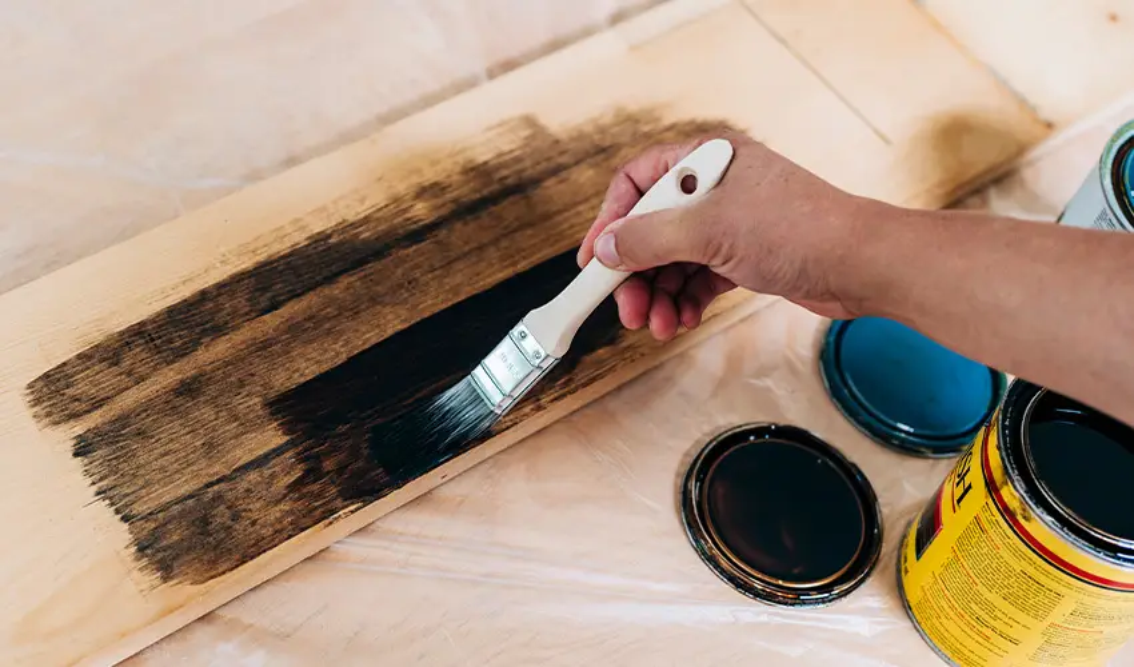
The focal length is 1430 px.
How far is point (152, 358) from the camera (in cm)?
66.8
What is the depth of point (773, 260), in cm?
59.9
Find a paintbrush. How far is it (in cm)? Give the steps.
Position in the image: (539, 331)
Edge pixels: (395, 475), (731, 147)
Apparent size = √((731 - 395)² + (475 - 147)²) = 470 px
True size ≈ 20.9 cm
Depth = focal length × true size / apparent size = 1430 × 20.9 / 470 = 63.6 cm
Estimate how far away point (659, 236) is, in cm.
60.2
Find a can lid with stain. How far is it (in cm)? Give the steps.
Position in the image: (781, 515)
Edge pixels: (693, 462), (871, 568)
Apparent size = √((871 - 693)² + (568 - 462)²) = 207 px
True size ≈ 9.6 cm
Depth = focal length × true size / apparent size = 1430 × 9.6 / 207 = 66.3 cm
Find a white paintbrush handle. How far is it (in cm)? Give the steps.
Position in the image: (603, 278)
Edge pixels: (539, 342), (723, 139)
Apparent size = √((723 - 539)² + (342 - 139)²) = 274 px
True size ≈ 12.0 cm
Depth = focal length × true size / apparent size = 1430 × 12.0 / 274 = 62.6 cm
